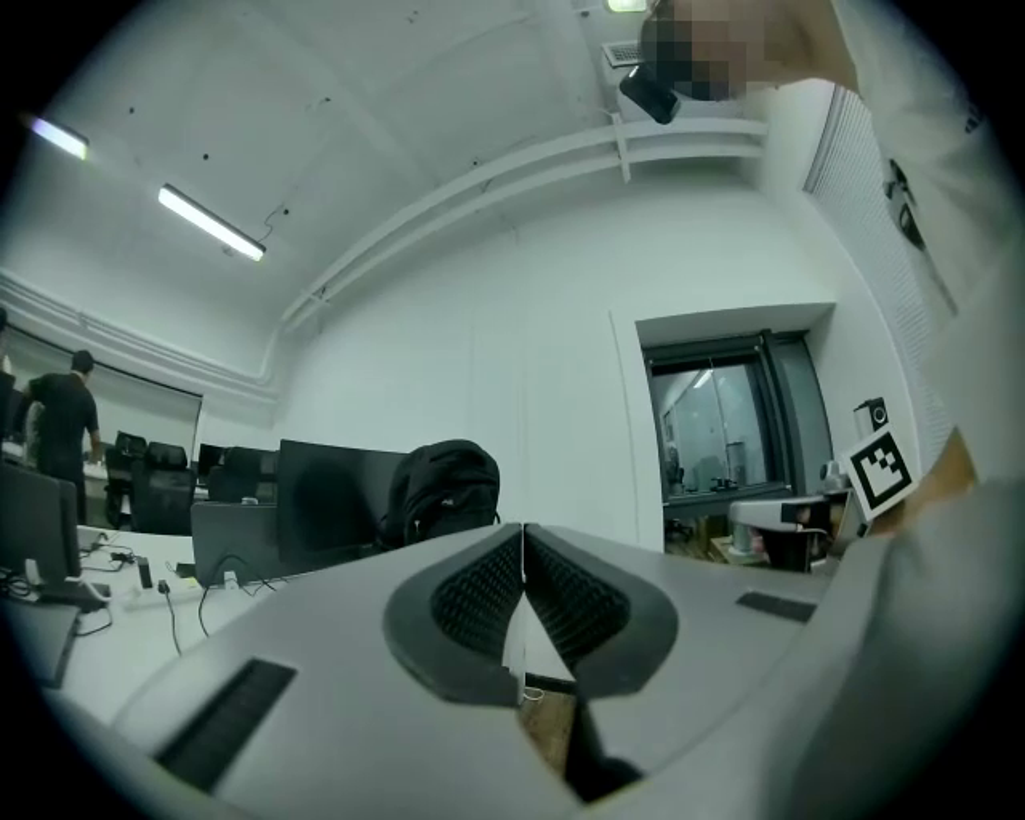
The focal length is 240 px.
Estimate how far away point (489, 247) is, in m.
1.580
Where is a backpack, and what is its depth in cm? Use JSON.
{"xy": [442, 490], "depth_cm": 56.0}
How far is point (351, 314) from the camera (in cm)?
219.2
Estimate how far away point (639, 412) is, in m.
0.934
